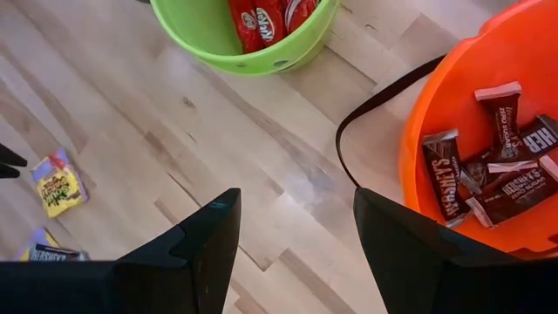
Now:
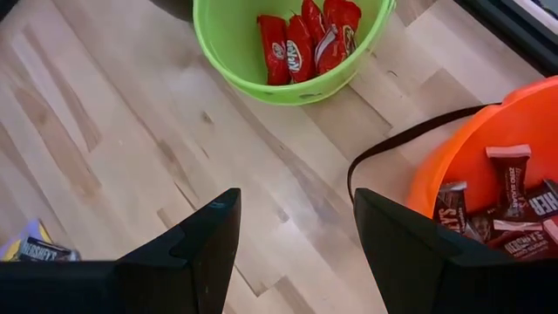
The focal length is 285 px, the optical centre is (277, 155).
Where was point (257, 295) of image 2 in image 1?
[263, 269]
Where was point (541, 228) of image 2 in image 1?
[537, 164]
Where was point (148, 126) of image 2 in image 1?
[132, 119]
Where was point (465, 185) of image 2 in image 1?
[456, 133]
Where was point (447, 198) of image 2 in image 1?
[439, 148]
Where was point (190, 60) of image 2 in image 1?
[163, 46]
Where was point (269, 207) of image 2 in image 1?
[263, 182]
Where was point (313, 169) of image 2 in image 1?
[301, 139]
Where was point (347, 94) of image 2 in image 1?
[326, 56]
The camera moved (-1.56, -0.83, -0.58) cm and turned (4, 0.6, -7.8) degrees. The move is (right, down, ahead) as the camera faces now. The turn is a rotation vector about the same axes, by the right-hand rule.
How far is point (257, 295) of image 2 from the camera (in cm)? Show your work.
In image 1: (263, 269)
Lens distortion: small
Corrected for the turn = (263, 269) rotated by (-4, -0.6, 7.8) degrees = (242, 290)
Shift in x = 242 - 257 = -15 px
Pixels from centre = 242 - 277 = -35 px
Depth = (focal length · move right - pixels from centre · move ahead) / shift = (285 · (-1.56) - (-35) · (-0.58)) / (-15) = (-444.6 - 20.3) / (-15) = -464.9 / (-15) = 31.0 cm
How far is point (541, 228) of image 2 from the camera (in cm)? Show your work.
In image 1: (537, 164)
Lens distortion: small
Corrected for the turn = (537, 164) rotated by (-4, -0.6, 7.8) degrees = (529, 219)
Shift in x = 529 - 541 = -12 px
Pixels from centre = 529 - 277 = 252 px
Depth = (focal length · move right - pixels from centre · move ahead) / shift = (285 · (-1.56) - 252 · (-0.58)) / (-12) = (-444.6 - (-146.16)) / (-12) = -298.44 / (-12) = 24.9 cm
